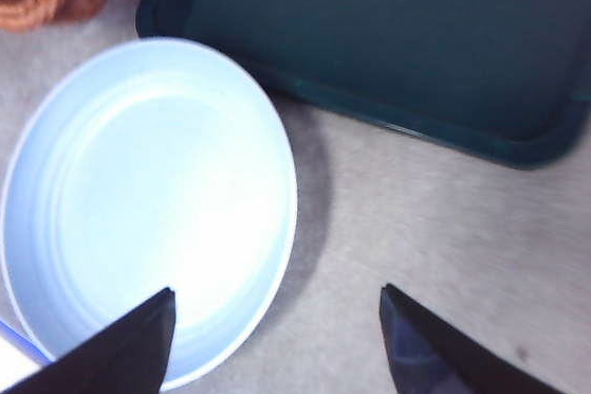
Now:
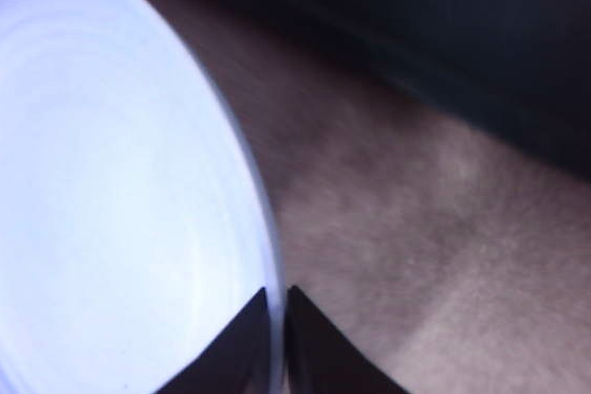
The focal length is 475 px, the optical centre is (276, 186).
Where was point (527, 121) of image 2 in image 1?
[384, 108]
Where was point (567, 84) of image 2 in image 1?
[400, 87]
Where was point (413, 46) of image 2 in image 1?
[321, 78]
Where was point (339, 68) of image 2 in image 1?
[283, 97]
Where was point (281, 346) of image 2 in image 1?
on the gripper
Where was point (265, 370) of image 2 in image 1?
on the gripper
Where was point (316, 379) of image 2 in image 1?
on the gripper
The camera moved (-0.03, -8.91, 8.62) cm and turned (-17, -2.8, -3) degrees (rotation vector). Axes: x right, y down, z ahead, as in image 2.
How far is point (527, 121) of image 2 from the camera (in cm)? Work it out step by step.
Same point in image 1: (384, 108)
Lens distortion: small
With the camera's turn undone = (384, 108) rotated by (17, 2.8, 3) degrees = (429, -44)
Parallax in y = -44 − 121 = -165 px
Pixels from centre = -44 − 186 = -230 px
Depth = (focal length × move down − pixels from centre × move ahead) ÷ parallax = (475 × (-8.91) − (-230) × 8.62) ÷ (-165) = (-4232.25 − (-1982.6)) ÷ (-165) = -2249.65 ÷ (-165) = 13.6 cm
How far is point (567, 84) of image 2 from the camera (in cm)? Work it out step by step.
Same point in image 1: (400, 87)
Lens distortion: small
With the camera's turn undone = (400, 87) rotated by (17, 2.8, 3) degrees = (451, -69)
Parallax in y = -69 − 84 = -153 px
Pixels from centre = -69 − 186 = -255 px
Depth = (focal length × move down − pixels from centre × move ahead) ÷ parallax = (475 × (-8.91) − (-255) × 8.62) ÷ (-153) = (-4232.25 − (-2198.1)) ÷ (-153) = -2034.15 ÷ (-153) = 13.3 cm
